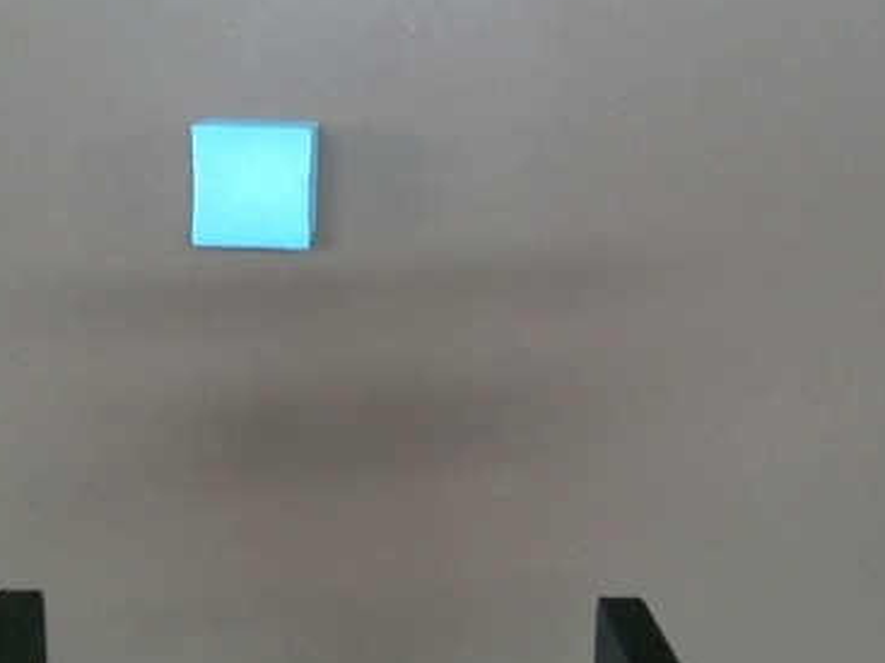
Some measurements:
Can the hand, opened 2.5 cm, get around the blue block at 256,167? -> No.
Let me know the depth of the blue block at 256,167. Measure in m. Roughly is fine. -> 0.47 m.
